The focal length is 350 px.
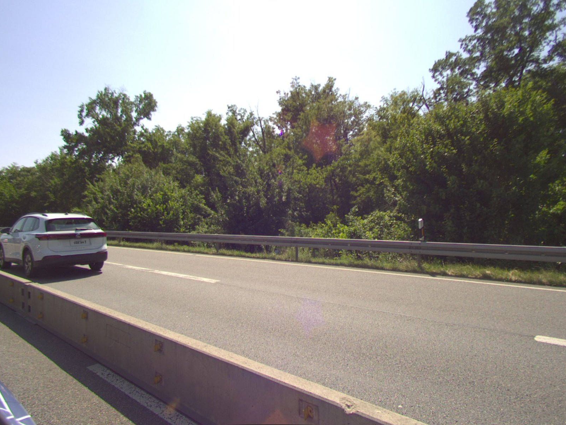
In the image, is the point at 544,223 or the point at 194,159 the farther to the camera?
the point at 194,159

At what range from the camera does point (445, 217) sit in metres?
12.2

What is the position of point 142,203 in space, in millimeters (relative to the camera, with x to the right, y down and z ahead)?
(-9273, -589, 22919)

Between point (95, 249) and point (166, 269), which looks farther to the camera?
point (166, 269)

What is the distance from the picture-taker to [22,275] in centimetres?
901

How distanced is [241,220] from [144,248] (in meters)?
9.24

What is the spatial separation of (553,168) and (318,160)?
19.4 m

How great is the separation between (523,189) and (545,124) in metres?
2.07

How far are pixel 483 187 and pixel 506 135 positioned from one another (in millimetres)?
1972

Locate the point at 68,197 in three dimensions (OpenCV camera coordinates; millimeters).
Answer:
(-30495, -2012, 49397)

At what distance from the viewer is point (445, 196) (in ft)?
37.7

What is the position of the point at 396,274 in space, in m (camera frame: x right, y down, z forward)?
(2.84, 1.51, 8.95)

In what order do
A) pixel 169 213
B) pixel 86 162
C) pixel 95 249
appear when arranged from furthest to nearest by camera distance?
pixel 86 162
pixel 169 213
pixel 95 249

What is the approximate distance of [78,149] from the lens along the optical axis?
45.3m

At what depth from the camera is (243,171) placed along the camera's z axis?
19348 millimetres

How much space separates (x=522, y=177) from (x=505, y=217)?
1.39 meters

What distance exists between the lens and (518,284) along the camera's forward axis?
745 cm

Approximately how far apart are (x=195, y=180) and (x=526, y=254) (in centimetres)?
3634

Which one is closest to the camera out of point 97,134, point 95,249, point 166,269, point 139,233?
point 95,249

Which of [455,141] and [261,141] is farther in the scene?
[261,141]

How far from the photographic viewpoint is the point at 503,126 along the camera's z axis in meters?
11.5

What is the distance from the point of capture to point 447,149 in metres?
11.9

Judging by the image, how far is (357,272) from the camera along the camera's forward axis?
9.36 meters
